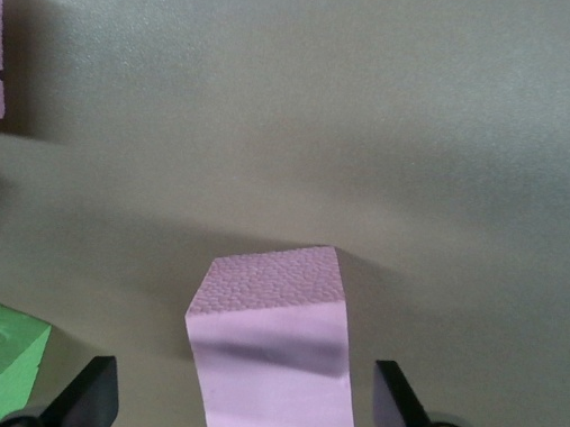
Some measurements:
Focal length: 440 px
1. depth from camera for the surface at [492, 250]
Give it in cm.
21.1
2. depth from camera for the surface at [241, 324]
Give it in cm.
15.8
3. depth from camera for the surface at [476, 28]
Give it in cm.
18.4
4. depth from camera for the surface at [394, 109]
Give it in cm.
19.4
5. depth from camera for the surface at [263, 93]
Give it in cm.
19.4
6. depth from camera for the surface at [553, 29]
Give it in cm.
18.4
